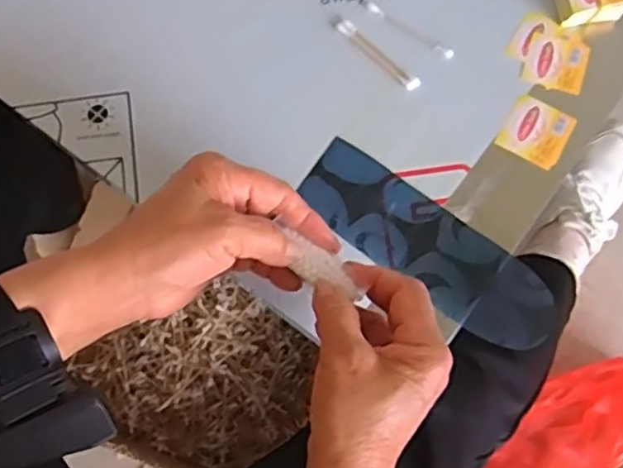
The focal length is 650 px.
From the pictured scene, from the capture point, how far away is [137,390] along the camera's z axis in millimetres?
806

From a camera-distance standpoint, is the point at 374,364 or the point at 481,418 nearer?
the point at 374,364

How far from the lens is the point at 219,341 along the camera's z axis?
817 millimetres

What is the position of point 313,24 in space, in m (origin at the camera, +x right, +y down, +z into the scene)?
(0.002, -0.156, 0.491)

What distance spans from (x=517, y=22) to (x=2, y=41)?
406 mm

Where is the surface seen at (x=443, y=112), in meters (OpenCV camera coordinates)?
(0.095, -0.087, 0.471)

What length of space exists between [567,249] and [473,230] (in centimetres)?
37.7

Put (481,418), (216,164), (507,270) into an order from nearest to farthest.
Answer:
(216,164) → (507,270) → (481,418)

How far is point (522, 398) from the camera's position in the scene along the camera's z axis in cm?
58.7

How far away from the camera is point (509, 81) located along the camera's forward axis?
0.475m

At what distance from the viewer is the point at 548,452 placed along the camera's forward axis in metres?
0.792

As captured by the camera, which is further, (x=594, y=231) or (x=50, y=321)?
(x=594, y=231)

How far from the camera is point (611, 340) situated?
0.875 m

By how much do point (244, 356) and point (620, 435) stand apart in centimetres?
44.7

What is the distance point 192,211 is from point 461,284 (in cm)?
20.3

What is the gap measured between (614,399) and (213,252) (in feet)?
1.934

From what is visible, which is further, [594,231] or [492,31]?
[594,231]

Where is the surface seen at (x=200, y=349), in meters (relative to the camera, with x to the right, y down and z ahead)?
(-0.141, 0.146, 0.815)

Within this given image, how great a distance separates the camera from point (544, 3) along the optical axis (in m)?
0.490

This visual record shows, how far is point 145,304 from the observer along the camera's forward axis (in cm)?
33.3

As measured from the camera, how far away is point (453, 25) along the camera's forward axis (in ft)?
1.599

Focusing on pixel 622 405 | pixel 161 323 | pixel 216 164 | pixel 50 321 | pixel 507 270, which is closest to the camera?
pixel 50 321

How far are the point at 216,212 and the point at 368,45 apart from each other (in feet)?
0.723
